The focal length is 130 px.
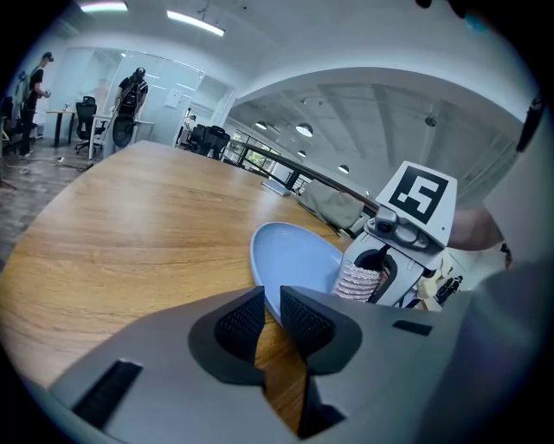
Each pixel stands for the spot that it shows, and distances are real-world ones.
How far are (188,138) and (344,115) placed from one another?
543.5 centimetres

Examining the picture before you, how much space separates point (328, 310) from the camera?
0.219 ft

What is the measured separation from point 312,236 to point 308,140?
6.222 metres

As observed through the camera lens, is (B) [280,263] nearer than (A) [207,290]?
No

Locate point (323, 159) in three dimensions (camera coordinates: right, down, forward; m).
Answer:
(2.195, -2.790, 5.303)

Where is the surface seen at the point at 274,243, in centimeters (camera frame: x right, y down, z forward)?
(0.1, 3.3, 20.2)

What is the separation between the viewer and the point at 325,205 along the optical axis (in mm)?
610

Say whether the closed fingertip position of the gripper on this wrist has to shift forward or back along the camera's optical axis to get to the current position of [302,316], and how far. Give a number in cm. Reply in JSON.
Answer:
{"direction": "back", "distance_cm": 3.2}

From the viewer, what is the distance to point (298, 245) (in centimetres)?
23.9

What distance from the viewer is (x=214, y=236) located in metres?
0.185

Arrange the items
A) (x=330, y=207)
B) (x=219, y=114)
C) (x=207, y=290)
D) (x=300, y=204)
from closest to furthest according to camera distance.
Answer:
(x=207, y=290) → (x=330, y=207) → (x=300, y=204) → (x=219, y=114)

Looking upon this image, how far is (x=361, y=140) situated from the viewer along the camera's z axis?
357.5cm

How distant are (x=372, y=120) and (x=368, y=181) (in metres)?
2.657

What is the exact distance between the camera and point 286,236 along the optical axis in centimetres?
24.4

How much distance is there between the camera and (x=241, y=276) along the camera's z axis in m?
0.149

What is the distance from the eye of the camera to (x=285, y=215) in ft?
1.387

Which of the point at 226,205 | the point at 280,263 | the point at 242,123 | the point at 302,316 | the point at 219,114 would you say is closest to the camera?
the point at 302,316

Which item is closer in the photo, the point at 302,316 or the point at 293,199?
the point at 302,316

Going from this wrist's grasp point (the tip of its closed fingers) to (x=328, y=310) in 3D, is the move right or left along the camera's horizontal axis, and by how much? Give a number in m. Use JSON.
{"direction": "right", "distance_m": 0.024}

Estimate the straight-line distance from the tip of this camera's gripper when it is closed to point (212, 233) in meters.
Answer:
0.134

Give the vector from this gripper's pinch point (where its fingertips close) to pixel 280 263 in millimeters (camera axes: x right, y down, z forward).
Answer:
(1, 4, 68)

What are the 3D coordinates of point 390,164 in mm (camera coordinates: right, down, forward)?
(4343, -2162, 3655)

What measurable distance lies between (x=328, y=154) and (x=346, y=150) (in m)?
0.817

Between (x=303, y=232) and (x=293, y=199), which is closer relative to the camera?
(x=303, y=232)

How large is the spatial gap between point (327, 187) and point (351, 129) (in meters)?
4.550

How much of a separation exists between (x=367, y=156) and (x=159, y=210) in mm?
5994

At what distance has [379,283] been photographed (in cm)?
11.9
